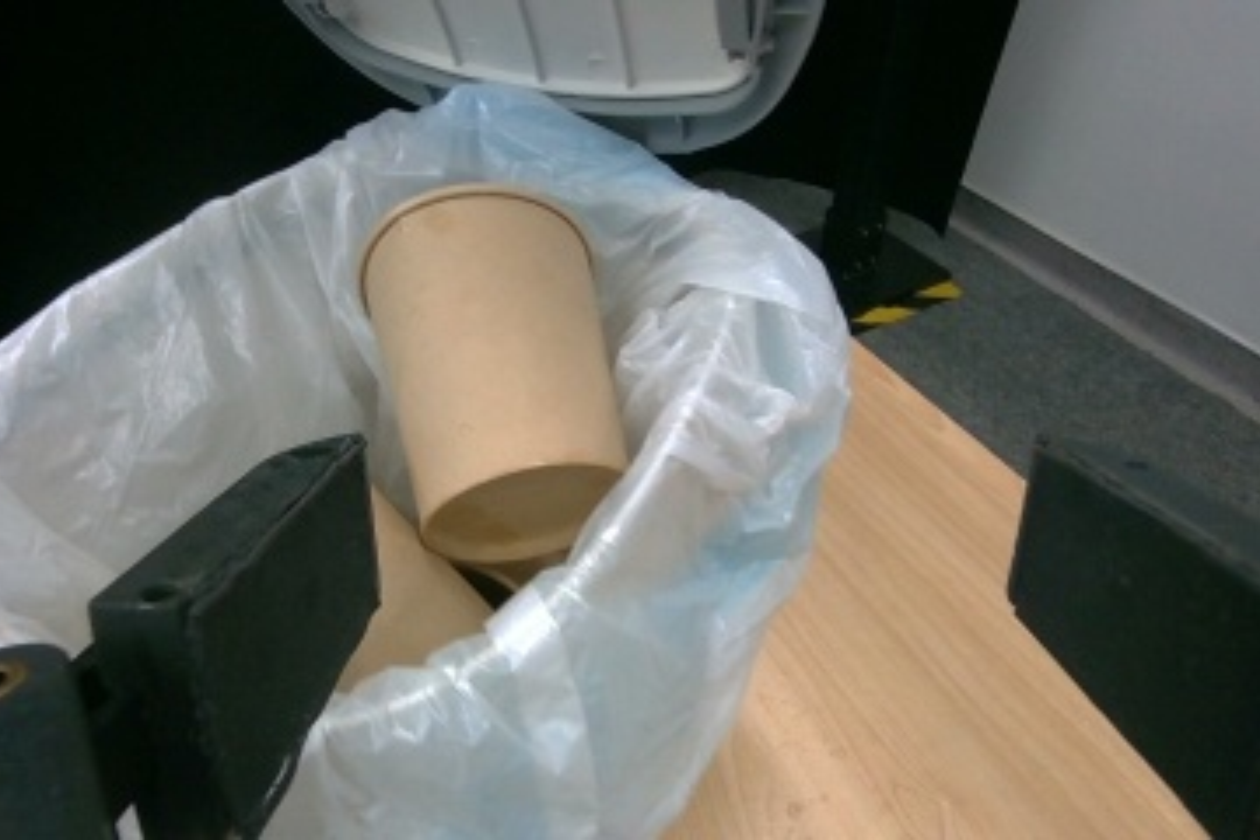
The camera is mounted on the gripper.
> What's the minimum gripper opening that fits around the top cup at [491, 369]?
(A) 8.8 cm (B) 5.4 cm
(B)
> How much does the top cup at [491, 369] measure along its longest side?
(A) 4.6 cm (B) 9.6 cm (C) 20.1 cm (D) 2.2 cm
(B)
